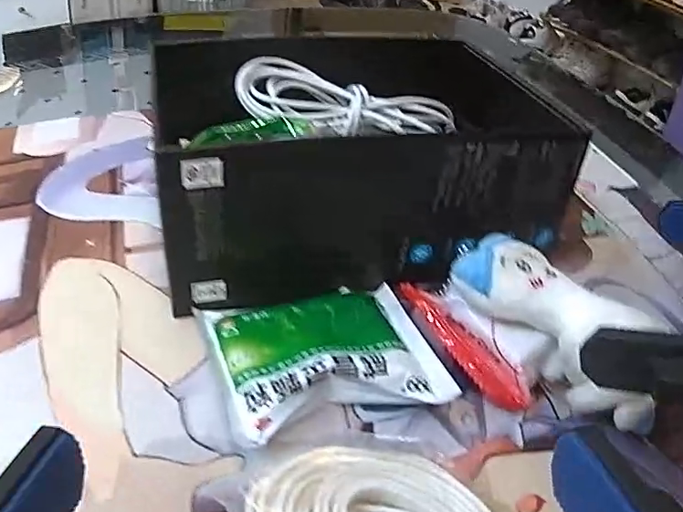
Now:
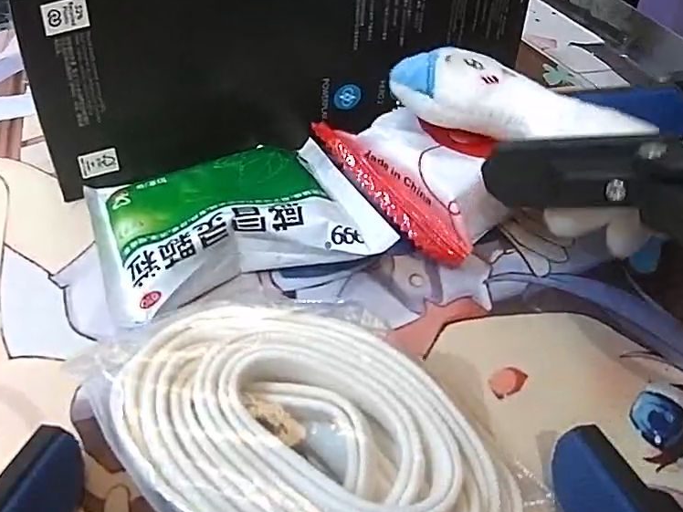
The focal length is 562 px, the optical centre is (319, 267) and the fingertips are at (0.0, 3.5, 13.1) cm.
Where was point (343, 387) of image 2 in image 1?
[422, 511]
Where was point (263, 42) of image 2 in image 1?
[361, 208]
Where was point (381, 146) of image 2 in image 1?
[458, 310]
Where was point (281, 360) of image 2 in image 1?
[379, 489]
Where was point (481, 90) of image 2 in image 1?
[527, 293]
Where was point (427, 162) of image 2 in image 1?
[499, 329]
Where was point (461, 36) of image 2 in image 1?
[520, 204]
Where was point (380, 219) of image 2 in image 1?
[445, 372]
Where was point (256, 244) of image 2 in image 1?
[346, 384]
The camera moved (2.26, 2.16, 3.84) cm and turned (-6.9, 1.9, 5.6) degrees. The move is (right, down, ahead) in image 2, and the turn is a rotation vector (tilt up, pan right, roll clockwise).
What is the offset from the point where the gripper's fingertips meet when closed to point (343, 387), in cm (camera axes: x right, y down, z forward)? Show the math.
Same point in image 1: (422, 511)
Lens distortion: too large to triangulate
Depth by eye ~ 10.9 cm
Right of the camera = (x - centre x) * depth / focal length = (343 - 319) * 10.9 / 562 = 0.5 cm
Down from the camera = (y - centre y) * depth / focal length = (387 - 267) * 10.9 / 562 = 2.3 cm
Offset = (right, down, depth) - fingertips = (0.5, 2.3, 10.9) - (0.0, 3.5, 13.1) = (0.5, -1.2, -2.2) cm
Between the fingers? maybe
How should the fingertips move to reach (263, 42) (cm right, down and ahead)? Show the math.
Same point in image 1: (361, 208)
Lens distortion: too large to triangulate
Depth by eye ~ 16.0 cm
Right of the camera ~ -1.7 cm
Down from the camera ~ -6.8 cm
Offset = (right, down, depth) - fingertips = (-1.7, -6.8, 16.0) - (0.0, 3.5, 13.1) = (-1.7, -10.3, 2.9) cm
Between the fingers? no
